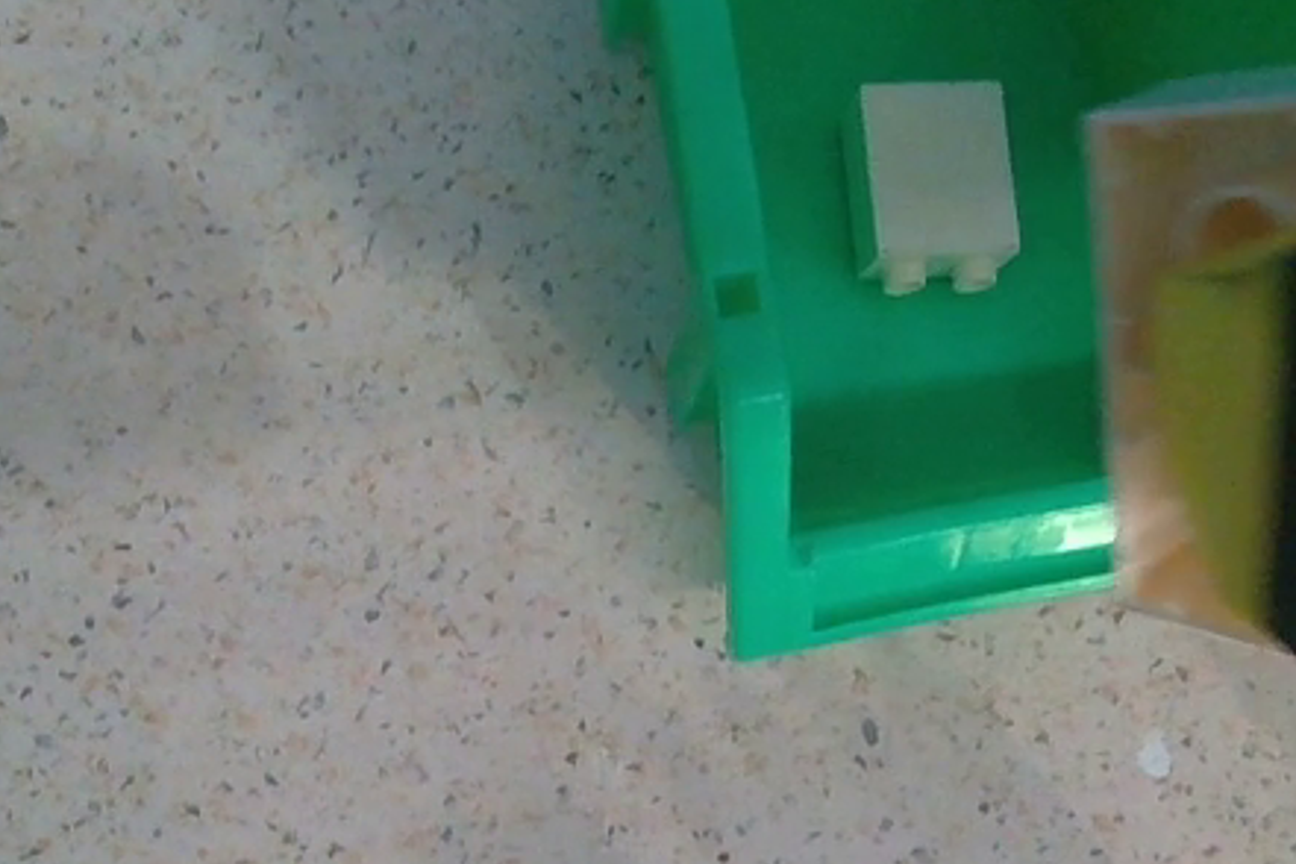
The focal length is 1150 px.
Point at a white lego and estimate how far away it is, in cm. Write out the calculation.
Position in the image: (930, 145)
Edges: (925, 82), (938, 275)
Apparent size = sqrt((938 - 925)^2 + (275 - 82)^2) = 193 px
Physical size: about 4.1 cm
Depth = focal length * physical size / apparent size = 1150 * 4.1 / 193 = 24.4 cm
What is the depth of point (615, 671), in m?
0.24
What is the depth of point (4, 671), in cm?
23.9
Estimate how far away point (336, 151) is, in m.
0.25
